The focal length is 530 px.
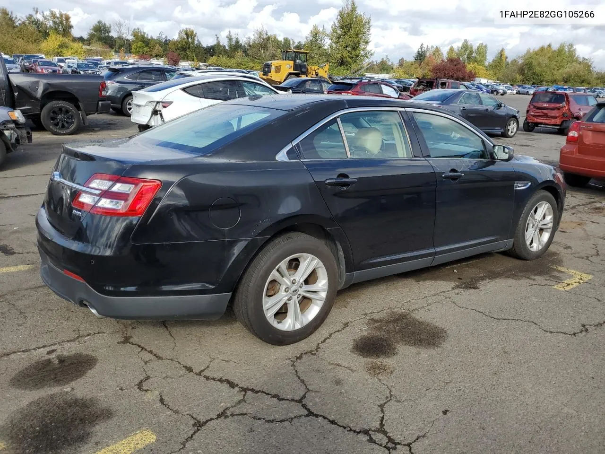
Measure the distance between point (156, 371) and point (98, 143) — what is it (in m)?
1.65

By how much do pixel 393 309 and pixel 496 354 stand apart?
92 centimetres

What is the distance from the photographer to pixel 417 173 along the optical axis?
4.19 meters

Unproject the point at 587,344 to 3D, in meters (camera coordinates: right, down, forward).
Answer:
(2.04, 0.84, 3.77)

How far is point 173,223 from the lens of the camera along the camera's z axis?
9.93 feet

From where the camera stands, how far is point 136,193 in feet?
9.75

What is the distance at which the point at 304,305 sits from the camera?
3.72 m

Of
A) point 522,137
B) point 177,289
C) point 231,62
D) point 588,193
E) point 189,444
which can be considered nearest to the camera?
point 189,444

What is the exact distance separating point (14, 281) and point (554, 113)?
19.8 meters

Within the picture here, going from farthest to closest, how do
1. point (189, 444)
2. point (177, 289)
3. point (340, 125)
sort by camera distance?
point (340, 125) > point (177, 289) > point (189, 444)

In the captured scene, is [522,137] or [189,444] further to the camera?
[522,137]

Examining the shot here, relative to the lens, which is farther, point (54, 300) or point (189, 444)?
point (54, 300)

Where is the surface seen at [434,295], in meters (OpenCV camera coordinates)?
(1.14, 0.59, 4.56)

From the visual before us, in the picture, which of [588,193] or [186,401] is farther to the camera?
[588,193]

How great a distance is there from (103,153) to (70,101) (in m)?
11.5

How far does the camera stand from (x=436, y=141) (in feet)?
15.0

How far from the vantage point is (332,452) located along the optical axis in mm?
2578

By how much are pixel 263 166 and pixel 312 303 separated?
103cm

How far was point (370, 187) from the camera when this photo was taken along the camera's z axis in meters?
3.87

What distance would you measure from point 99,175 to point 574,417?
3.01 m

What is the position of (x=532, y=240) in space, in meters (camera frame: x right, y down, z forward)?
(2.39, 0.15, 5.50)

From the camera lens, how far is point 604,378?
3318 mm

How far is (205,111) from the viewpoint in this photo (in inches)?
177
